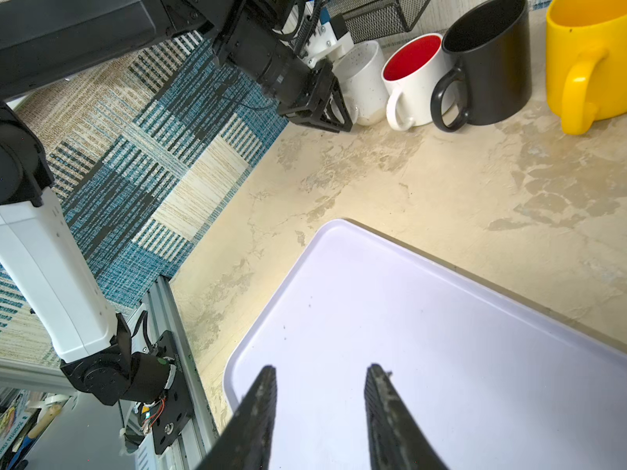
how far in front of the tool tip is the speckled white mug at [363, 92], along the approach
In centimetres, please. Approx. 39.9 centimetres.
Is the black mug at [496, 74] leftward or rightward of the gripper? Right, judging by the image.
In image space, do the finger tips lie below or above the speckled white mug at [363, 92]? The finger tips appear below the speckled white mug at [363, 92] in the shot.
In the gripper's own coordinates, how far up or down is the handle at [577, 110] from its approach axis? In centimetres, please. You'd move 7.3 centimetres up.
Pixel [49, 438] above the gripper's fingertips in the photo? No.
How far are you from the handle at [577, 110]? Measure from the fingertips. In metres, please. Approximately 0.284 metres.
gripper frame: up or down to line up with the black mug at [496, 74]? Go up.
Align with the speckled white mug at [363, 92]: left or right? For the speckled white mug at [363, 92], it's right.
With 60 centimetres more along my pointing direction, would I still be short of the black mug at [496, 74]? no
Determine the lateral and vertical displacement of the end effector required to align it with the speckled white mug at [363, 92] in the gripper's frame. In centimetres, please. It's 7.1 centimetres right and 8.3 centimetres up.
